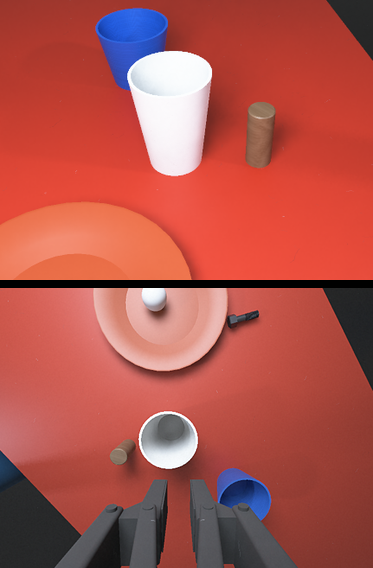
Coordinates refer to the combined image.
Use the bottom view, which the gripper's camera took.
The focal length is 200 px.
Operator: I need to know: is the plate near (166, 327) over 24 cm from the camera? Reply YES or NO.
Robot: YES
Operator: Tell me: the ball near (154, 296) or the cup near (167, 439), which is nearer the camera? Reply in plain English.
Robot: Pretty sure it's the ball.
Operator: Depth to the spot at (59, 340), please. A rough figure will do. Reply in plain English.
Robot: Close to 35 cm.
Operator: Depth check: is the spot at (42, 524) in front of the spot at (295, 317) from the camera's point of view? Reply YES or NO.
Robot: NO
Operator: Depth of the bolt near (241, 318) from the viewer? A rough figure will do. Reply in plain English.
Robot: That's 35 cm.
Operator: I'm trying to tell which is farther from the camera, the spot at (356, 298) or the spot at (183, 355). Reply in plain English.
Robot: Farther: the spot at (356, 298)
